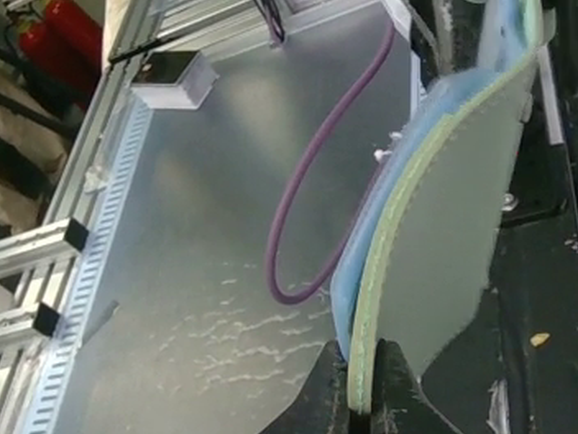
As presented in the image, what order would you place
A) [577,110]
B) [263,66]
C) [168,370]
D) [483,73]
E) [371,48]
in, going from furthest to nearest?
[263,66] → [371,48] → [168,370] → [577,110] → [483,73]

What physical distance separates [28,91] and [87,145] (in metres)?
1.919

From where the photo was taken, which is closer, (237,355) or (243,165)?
(237,355)

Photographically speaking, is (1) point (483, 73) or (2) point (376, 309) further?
(1) point (483, 73)

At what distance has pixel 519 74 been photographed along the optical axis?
0.451ft

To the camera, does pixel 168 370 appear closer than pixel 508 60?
No

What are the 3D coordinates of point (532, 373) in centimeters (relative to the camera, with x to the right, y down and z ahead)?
(15.7, 10.1, 43.8)

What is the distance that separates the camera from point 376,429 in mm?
91

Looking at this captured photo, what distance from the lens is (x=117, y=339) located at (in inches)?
26.29

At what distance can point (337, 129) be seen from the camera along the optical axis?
2.270 ft

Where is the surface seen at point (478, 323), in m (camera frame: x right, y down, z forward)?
(0.131, 0.073, 0.477)

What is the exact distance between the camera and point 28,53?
259.3cm

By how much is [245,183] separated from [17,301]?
0.929 ft

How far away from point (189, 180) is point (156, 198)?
0.042m

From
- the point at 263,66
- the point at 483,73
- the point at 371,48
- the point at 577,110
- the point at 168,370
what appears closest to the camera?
the point at 483,73

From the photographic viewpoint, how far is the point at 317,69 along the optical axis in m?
0.770

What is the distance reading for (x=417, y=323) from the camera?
13.2 cm

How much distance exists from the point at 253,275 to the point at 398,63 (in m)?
0.259

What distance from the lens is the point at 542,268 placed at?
0.483 metres

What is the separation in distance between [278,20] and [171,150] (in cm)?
19.5

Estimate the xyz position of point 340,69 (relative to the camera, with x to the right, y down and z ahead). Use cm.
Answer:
(5.6, -15.2, 74.9)

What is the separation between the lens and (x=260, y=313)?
0.594 metres

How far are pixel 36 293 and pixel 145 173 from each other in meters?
0.172
